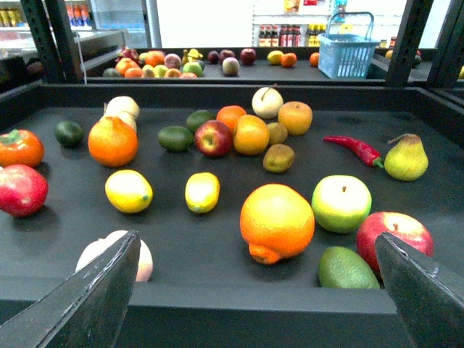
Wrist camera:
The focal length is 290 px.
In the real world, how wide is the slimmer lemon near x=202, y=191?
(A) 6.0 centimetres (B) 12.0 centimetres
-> A
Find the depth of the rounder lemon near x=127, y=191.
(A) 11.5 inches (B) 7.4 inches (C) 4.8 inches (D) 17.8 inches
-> D
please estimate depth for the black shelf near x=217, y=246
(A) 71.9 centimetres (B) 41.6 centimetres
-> B
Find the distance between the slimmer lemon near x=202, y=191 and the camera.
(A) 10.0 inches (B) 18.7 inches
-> B
